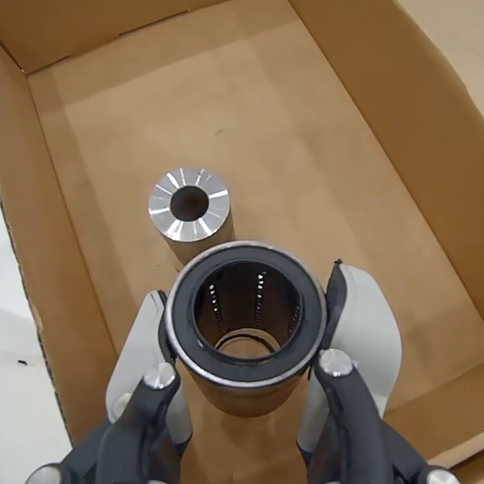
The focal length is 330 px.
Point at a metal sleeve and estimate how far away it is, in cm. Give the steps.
Location: (191, 213)
Edges: (157, 228), (228, 191)
Span in pixels = sqrt((228 - 157)**2 + (228 - 191)**2) = 80 px
Real span ~ 3.6 cm
Distance = focal length * real span / span in pixels = 330 * 3.6 / 80 = 14.8 cm
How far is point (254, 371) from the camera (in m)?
0.100
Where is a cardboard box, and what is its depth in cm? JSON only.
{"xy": [255, 114], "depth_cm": 21.5}
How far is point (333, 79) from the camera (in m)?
0.219
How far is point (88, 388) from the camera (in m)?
0.141
